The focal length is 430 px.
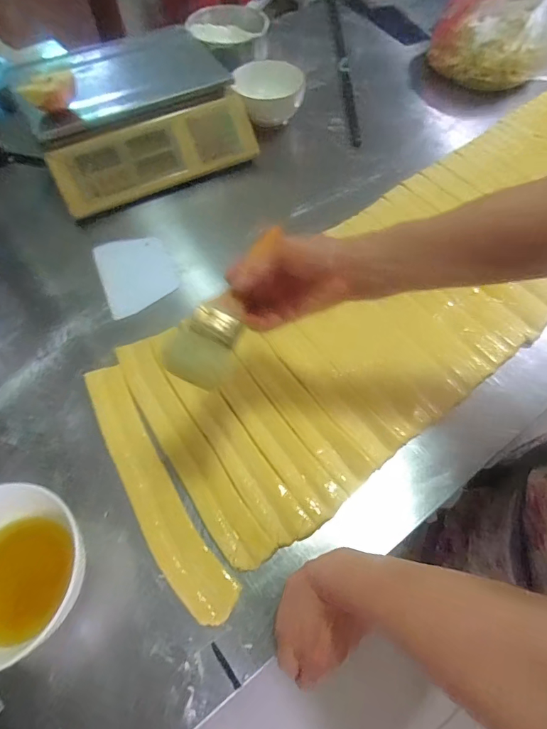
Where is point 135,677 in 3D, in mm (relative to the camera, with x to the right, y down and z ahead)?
(-125, 284, 388)

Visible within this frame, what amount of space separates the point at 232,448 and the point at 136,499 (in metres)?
0.118

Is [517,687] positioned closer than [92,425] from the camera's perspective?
Yes

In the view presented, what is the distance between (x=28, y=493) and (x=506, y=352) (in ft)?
1.863

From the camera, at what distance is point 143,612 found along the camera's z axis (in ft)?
1.356

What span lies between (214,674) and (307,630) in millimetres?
99

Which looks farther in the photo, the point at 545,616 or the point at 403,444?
the point at 403,444

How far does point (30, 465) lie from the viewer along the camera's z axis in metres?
0.494

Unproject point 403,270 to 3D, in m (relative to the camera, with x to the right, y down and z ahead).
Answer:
(0.111, -0.080, 0.365)

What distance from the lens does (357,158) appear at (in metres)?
0.780

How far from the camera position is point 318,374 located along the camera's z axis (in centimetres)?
53.7

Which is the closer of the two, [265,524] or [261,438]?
[265,524]

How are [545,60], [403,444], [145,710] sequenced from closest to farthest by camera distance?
[145,710] → [403,444] → [545,60]

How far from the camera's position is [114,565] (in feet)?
1.431

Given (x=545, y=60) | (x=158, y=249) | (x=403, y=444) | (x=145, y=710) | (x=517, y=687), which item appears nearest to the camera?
(x=517, y=687)

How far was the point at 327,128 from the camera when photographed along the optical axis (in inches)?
32.68

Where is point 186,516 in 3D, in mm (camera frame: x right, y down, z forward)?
(-93, 163, 456)

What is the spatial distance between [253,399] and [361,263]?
221 millimetres

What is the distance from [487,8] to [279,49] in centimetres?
41.5

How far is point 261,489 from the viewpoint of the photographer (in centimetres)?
46.7

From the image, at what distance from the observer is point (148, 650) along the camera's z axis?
1.300 ft

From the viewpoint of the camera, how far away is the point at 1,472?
489 millimetres

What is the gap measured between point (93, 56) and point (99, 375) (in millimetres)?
621
